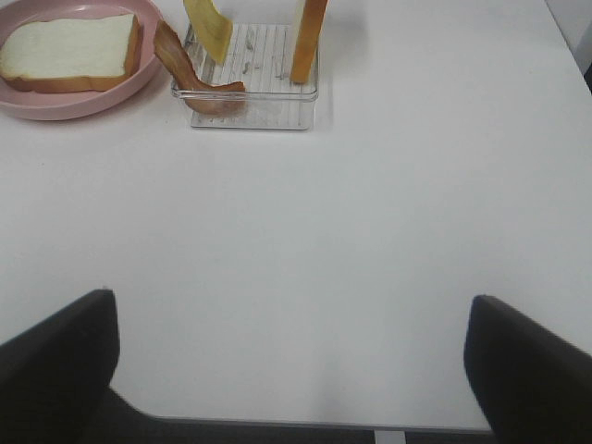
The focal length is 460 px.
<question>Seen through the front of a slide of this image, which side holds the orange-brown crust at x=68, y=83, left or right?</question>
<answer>left</answer>
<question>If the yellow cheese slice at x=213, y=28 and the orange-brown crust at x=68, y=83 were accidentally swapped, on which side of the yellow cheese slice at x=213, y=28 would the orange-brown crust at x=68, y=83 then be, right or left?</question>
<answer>right</answer>
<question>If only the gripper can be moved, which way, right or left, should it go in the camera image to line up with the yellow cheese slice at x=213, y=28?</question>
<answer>left</answer>
